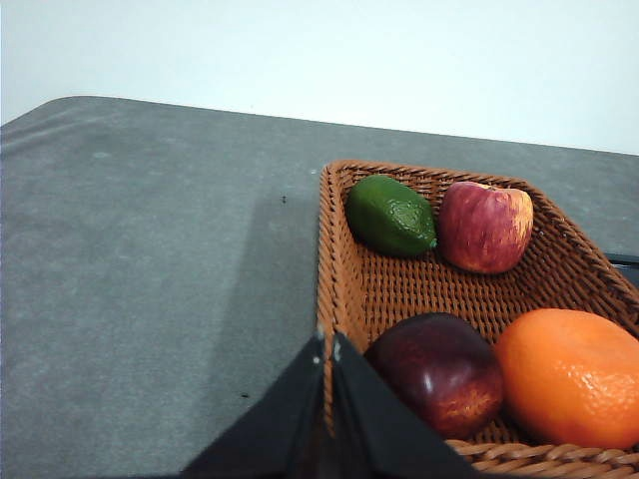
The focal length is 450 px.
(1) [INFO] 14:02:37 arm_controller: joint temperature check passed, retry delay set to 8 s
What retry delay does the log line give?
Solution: The log line gives a retry delay of 8 s.
(2) Guess how far the dark red fruit located at x=437, y=371 is from the lens. Use inches. A rough figure will do. Leave out the unit.
Solution: 8
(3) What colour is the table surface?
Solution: The table surface is dark grey.
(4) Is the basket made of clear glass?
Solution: No, it's woven brown wicker.
(5) Which of the two, the spot at pixel x=427, y=324 or the spot at pixel x=3, y=359, is further from the camera?
Solution: spot at pixel x=3, y=359
(6) How far is the spot at pixel x=471, y=40 from where the picture was taken (inches)? A rough figure will do. Leave out the unit.
Solution: 26
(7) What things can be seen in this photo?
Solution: A wicker basket on a table holds a green item, a red apple-like fruit, a dark purple-red round item and an orange one, and dark gripper fingers show at the bottom edge.
(8) distance camera the spot at pixel x=136, y=325
Use inches. A rough figure will do. Leave out the unit.
Solution: 12
